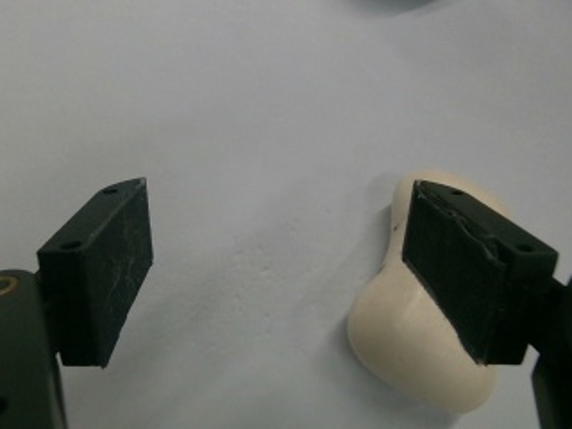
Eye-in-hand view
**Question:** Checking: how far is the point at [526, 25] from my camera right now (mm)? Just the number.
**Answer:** 316

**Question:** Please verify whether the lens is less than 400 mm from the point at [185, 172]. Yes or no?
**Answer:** yes

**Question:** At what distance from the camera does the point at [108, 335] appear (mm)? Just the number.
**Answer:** 78

